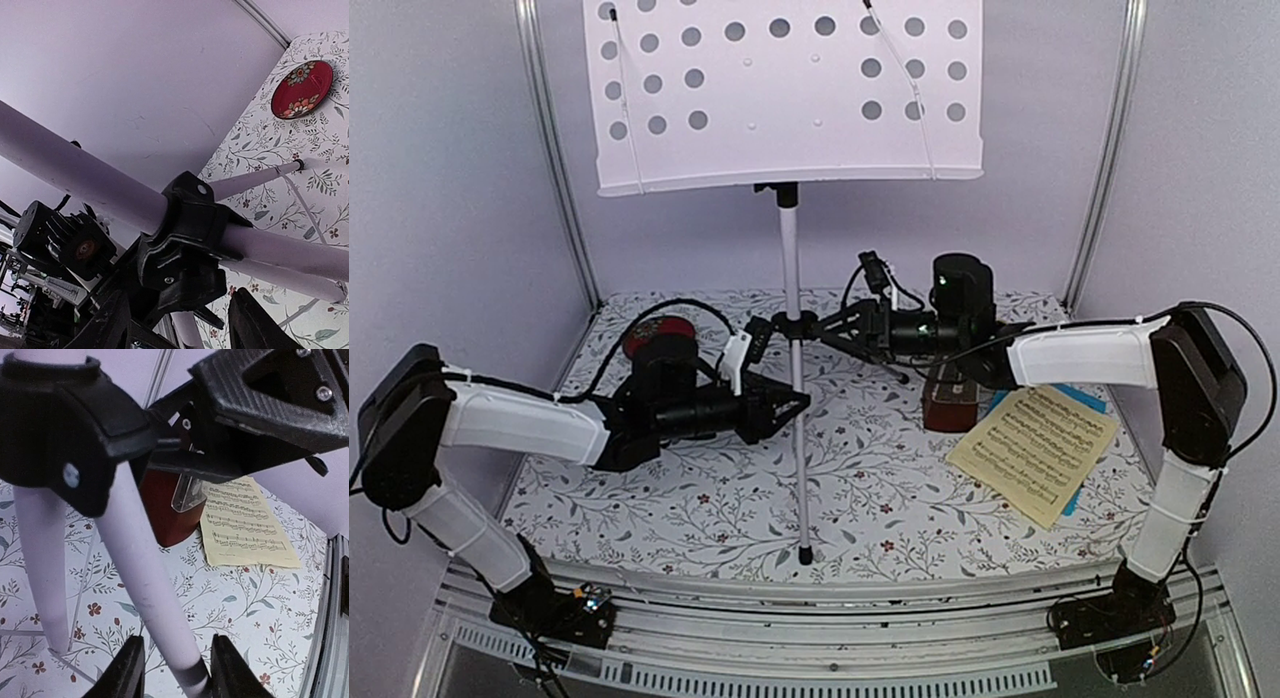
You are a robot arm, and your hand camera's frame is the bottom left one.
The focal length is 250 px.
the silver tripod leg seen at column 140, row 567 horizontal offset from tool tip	Left: 0.010 metres.
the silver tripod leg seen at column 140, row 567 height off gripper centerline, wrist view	Up: 0.049 metres.
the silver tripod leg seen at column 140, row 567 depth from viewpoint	0.064 metres.
